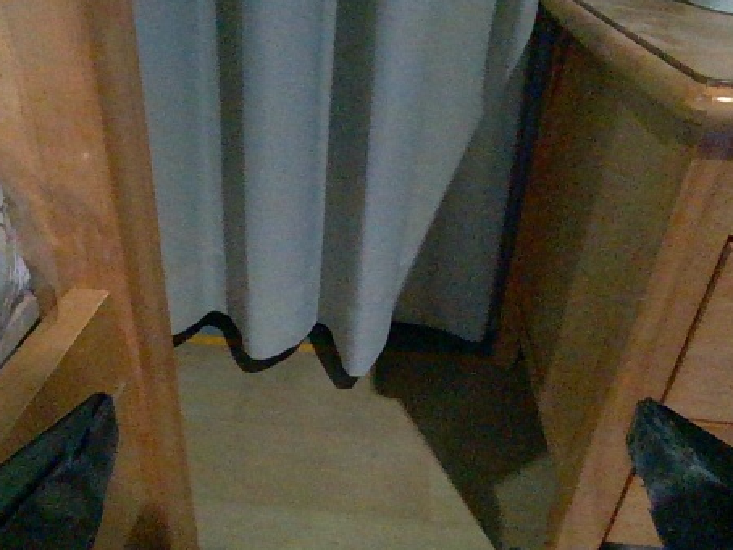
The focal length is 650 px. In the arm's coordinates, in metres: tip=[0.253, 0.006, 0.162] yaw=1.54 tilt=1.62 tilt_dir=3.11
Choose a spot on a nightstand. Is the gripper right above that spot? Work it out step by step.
Nightstand: pixel (653, 213)
Going straight down, the gripper lands: below the picture
Offset right in the picture ~ 0.215 m
Offset up in the picture ~ 0.314 m
Picture right, in the arm's axes = (cos(yaw), sin(yaw)) = (cos(1.54), sin(1.54)) = (0.031, 1.000)
Picture up, in the arm's axes = (-sin(yaw), cos(yaw)) = (-1.000, 0.031)
Move = offset right * picture right + offset up * picture up = 0.215 * (0.031, 1.000) + 0.314 * (-1.000, 0.031) = (-0.307, 0.225) m
Goal = tip + move = (0.253, 0.006) + (-0.307, 0.225) = (-0.054, 0.231) m
Length of the move = sqrt((-0.307)**2 + 0.225**2) = 0.381 m
Lined up (within 0.02 m)? 0.381 >= 0.02, so no
